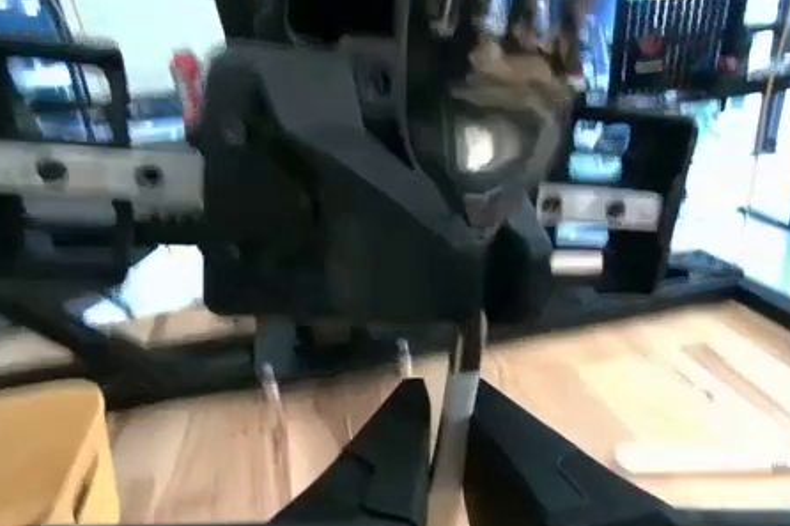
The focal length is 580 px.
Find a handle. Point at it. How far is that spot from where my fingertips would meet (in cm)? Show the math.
Where the fingertips would meet: pixel (447, 404), depth: about 10.9 cm
Handle: pixel (647, 457), depth: about 35.2 cm
Forward = object depth - fingertip depth = 35.2 - 10.9 = 24.3 cm
Right of the fingertips: about 14.7 cm
Down from the fingertips: about 7.5 cm
Total distance = sqrt(forward^2 + right^2 + down^2) = sqrt(24.3^2 + 14.7^2 + 7.5^2) = 29.4 cm
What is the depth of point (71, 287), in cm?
14.4
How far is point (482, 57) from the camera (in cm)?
13.1
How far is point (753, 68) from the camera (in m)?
2.119
